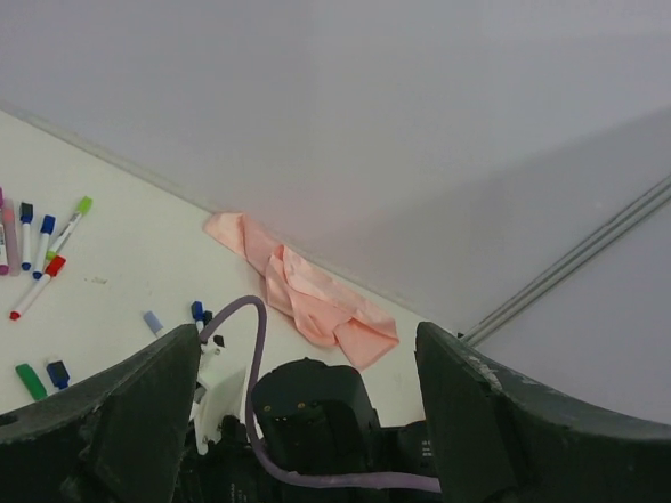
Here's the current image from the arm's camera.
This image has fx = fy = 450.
[request] Along the gripper's pointing direction, would the green cap at (25, 371) lie beyond a 2in advance? Answer yes or no.
[reply] yes
[request] Sideways adjustment for the green cap at (25, 371)? Use inches. Number only. Positive means left.
[reply] +10.8
